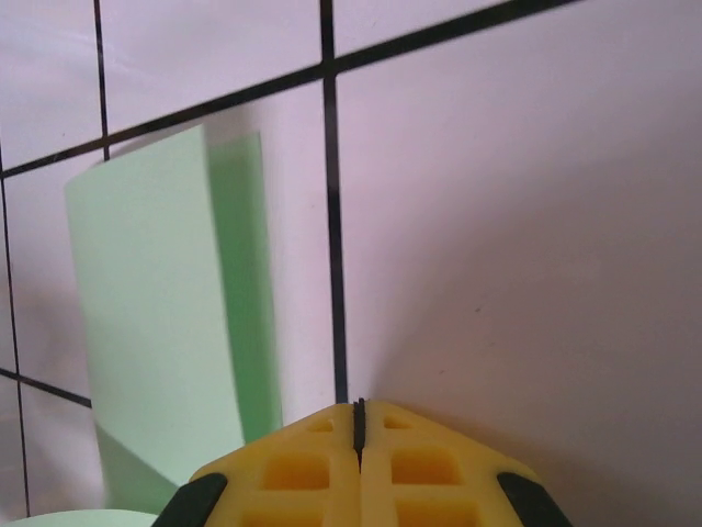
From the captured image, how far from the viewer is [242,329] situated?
0.119 meters

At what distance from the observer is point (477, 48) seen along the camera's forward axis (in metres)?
0.079

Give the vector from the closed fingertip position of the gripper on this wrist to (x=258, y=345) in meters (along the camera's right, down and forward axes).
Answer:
(-0.027, -0.014, 0.023)

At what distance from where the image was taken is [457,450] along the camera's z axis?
2.74 inches

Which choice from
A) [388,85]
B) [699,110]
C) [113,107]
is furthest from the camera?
[113,107]

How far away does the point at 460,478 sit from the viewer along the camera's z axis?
0.065m

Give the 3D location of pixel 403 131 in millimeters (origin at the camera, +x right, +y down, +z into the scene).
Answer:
(11, -28, 88)

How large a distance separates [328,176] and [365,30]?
0.032 m

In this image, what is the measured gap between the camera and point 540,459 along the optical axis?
0.255ft

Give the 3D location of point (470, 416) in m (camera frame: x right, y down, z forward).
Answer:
(0.023, 0.029, 0.084)

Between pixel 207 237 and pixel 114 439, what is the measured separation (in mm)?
97

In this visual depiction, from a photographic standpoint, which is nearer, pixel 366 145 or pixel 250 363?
pixel 366 145

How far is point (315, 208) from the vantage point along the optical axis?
0.336 feet

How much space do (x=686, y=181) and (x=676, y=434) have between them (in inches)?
1.51

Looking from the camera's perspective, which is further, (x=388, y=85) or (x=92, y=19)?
(x=92, y=19)

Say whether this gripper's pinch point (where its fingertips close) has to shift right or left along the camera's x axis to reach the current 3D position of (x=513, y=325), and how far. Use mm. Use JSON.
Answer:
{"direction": "right", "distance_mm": 28}

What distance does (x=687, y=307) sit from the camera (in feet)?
0.211

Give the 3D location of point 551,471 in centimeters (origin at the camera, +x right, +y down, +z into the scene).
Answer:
(3.6, 3.6, 7.7)

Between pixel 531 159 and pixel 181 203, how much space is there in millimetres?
100

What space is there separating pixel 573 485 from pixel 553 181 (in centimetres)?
5.3

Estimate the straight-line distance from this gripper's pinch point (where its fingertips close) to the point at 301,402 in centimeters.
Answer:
2.2

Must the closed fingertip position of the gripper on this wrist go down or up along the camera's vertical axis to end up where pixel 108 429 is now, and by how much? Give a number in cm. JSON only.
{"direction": "down", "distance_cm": 2.8}

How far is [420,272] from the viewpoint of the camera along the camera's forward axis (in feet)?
0.290

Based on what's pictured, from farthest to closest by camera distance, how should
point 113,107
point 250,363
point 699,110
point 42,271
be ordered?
point 42,271 → point 113,107 → point 250,363 → point 699,110

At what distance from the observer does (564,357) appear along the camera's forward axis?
0.244 ft
